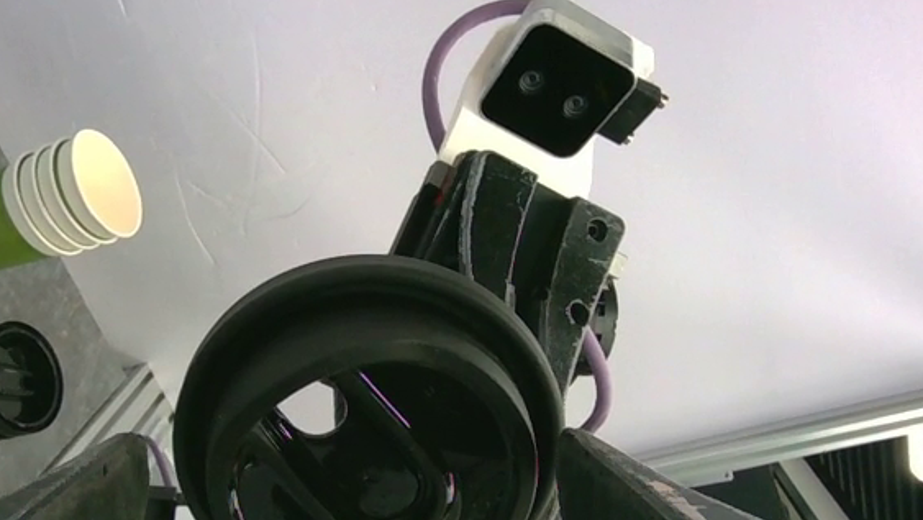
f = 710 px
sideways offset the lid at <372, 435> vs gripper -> About 0.5 cm to the right.
